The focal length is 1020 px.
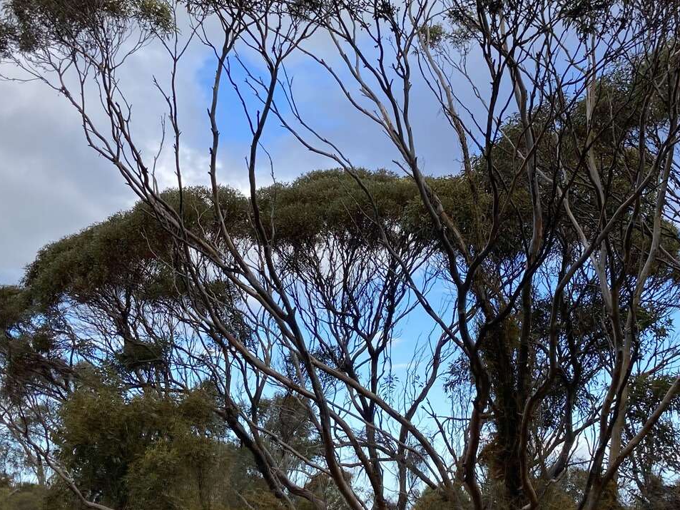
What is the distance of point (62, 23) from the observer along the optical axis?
12.3 meters

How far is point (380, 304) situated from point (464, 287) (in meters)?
9.53

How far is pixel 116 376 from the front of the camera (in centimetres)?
1880

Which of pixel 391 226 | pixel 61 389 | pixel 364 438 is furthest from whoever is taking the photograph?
pixel 61 389

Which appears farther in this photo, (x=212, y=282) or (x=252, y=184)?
(x=212, y=282)

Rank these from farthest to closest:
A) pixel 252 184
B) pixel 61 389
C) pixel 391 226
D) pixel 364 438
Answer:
pixel 61 389, pixel 391 226, pixel 364 438, pixel 252 184

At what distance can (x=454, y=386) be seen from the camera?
1806 centimetres

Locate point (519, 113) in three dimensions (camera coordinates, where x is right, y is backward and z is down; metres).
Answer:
(1.87, -10.44, -1.47)

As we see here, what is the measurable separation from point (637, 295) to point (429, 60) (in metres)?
3.44

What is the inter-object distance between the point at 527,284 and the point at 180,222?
13.8 ft

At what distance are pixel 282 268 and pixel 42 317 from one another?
6.72 m

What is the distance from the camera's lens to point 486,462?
13516 millimetres

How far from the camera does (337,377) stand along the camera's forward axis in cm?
1054

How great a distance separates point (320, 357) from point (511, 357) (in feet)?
16.1

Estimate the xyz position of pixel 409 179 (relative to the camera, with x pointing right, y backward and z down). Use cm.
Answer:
(116, -1692, -127)

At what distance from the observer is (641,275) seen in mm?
9074

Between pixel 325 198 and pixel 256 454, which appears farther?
pixel 325 198

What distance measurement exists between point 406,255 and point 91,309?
7034 millimetres

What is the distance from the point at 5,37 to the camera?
1282 centimetres

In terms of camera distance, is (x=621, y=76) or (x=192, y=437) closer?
(x=621, y=76)

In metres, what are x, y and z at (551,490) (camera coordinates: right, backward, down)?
(2.78, -13.32, 3.08)

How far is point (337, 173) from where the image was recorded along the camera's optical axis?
18.8 m

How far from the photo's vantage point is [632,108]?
11585mm
